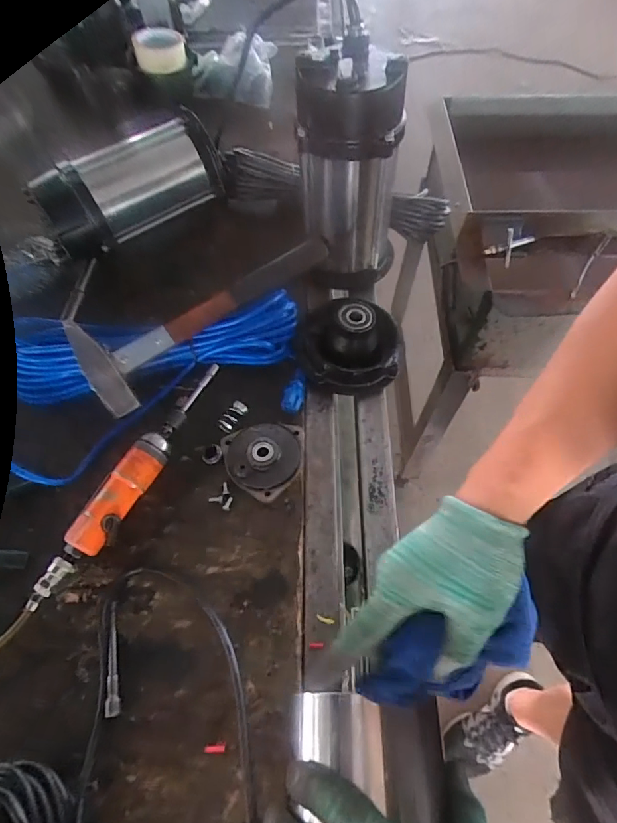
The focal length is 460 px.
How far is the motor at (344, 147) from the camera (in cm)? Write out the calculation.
Edges: (351, 36), (351, 289)
Real size parallel to the image plane ~ 31.8 cm
Size in pixels = 289 - 36 = 253 px
Depth = focal length * real size / size in pixels = 460 * 31.8 / 253 = 57.8 cm
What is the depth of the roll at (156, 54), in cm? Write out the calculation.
Edges: (133, 51), (186, 51)
Real size parallel to the image plane ~ 10.0 cm
Size in pixels = 186 - 133 = 53 px
Depth = focal length * real size / size in pixels = 460 * 10.0 / 53 = 86.8 cm
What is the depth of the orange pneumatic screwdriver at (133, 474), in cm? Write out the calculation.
Edges: (212, 365), (31, 613)
Real size parallel to the image plane ~ 34.2 cm
Size in pixels = sqrt((212 - 31)**2 + (613 - 365)**2) = 307 px
Depth = focal length * real size / size in pixels = 460 * 34.2 / 307 = 51.2 cm
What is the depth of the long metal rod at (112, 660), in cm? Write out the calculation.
Edges: (113, 601), (112, 719)
Real size parallel to the image plane ~ 11.1 cm
Size in pixels = sqrt((113 - 112)**2 + (719 - 601)**2) = 118 px
Depth = focal length * real size / size in pixels = 460 * 11.1 / 118 = 43.3 cm
